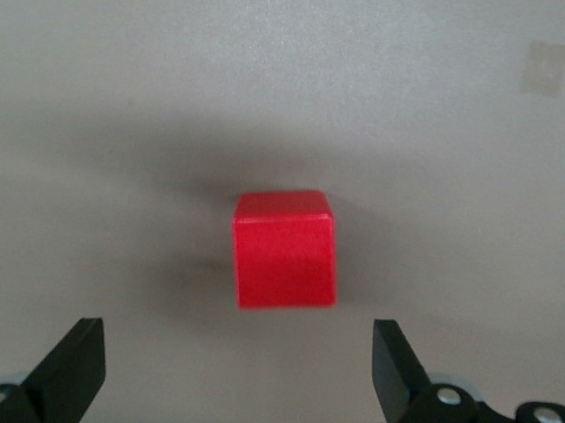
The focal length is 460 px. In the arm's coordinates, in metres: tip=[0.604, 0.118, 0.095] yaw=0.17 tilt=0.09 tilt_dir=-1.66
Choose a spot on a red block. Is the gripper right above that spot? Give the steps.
Red block: pixel (286, 249)
Where the gripper would land: (250, 265)
Gap right in the image ~ 0.017 m
Gap up in the image ~ 0.007 m
Image right, in the arm's axes = (cos(yaw), sin(yaw)) = (cos(0.17), sin(0.17)) = (0.986, 0.169)
Image up, in the arm's axes = (-sin(yaw), cos(yaw)) = (-0.169, 0.986)
Move = gap right * image right + gap up * image up = 0.017 * (0.986, 0.169) + 0.007 * (-0.169, 0.986) = (0.016, 0.010) m
New position = tip + move = (0.604, 0.118) + (0.016, 0.010) = (0.620, 0.128) m
Length of the move = sqrt(0.016**2 + 0.010**2) = 0.019 m
Lined up (within 0.02 m)? 0.019 < 0.02, so yes
